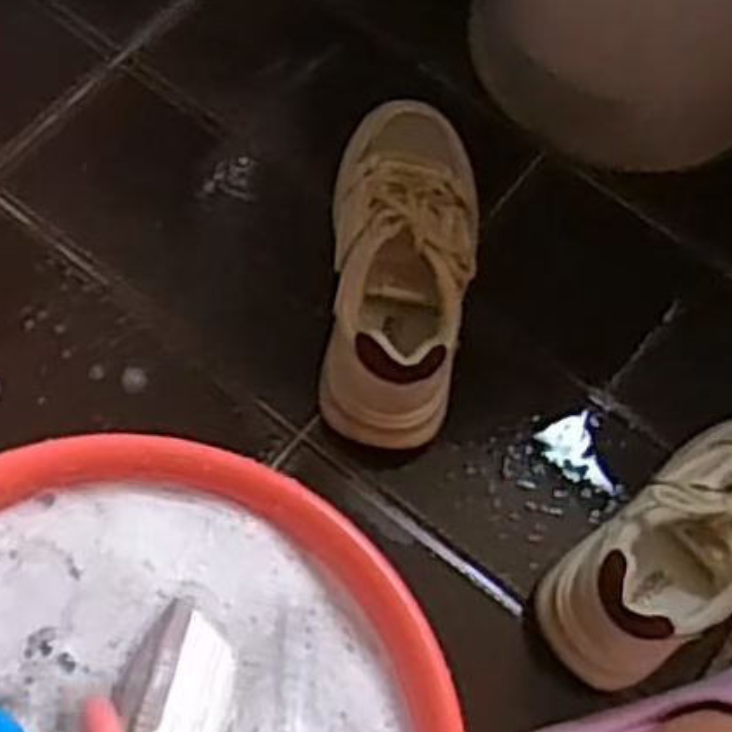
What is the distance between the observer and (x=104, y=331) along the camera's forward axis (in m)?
0.79

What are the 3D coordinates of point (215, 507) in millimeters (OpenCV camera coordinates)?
(-84, 79, 639)

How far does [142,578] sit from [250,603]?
61mm

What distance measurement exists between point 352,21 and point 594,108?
0.714ft

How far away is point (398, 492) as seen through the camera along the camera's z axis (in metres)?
0.79

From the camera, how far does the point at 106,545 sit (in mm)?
636

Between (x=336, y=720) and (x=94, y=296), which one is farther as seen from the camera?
(x=94, y=296)

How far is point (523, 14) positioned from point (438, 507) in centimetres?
35.7

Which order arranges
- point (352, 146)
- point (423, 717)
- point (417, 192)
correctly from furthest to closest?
point (352, 146) → point (417, 192) → point (423, 717)

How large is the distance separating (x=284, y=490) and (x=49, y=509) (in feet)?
0.44

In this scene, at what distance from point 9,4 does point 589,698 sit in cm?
66.3

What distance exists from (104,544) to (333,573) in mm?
128

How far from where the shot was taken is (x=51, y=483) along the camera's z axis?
636mm

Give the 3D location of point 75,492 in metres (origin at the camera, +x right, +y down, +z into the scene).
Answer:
(-0.163, 0.071, 0.639)

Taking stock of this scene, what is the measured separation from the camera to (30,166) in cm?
83.7

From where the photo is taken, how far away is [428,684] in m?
0.61

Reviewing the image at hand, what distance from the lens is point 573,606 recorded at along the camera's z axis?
697 mm

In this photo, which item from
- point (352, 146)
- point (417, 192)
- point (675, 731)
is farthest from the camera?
point (352, 146)

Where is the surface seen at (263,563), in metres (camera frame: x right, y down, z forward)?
(-0.057, 0.109, 0.637)

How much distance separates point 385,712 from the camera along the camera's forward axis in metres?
0.62

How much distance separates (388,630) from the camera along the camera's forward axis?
62.2 cm

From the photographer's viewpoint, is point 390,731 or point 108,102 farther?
point 108,102
